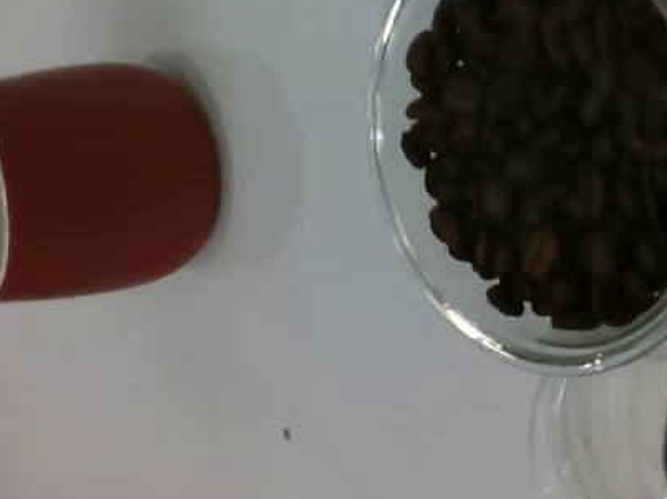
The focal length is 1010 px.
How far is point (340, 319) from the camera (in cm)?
36.1
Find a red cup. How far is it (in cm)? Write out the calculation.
Pixel: (78, 174)
Edge pixels: (59, 68), (94, 293)
Apparent size = sqrt((94 - 59)^2 + (293 - 68)^2) = 228 px
Actual size: about 8.9 cm
Distance from the camera = focal length * actual size / apparent size = 1010 * 8.9 / 228 = 39.4 cm
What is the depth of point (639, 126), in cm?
18.5
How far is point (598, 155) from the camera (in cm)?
19.2
